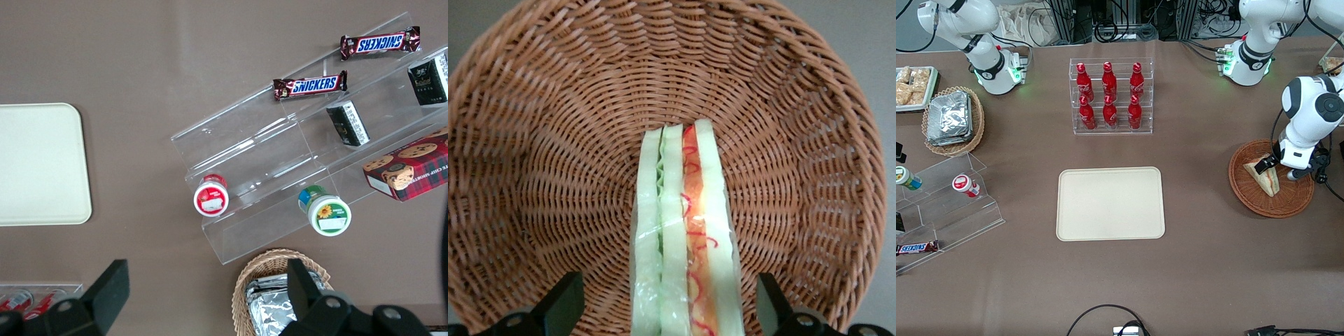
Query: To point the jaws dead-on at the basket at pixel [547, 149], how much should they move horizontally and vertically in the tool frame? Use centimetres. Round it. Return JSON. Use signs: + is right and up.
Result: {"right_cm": -10, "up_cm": 7}
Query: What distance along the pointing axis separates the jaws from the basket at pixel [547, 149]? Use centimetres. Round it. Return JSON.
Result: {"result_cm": 7}
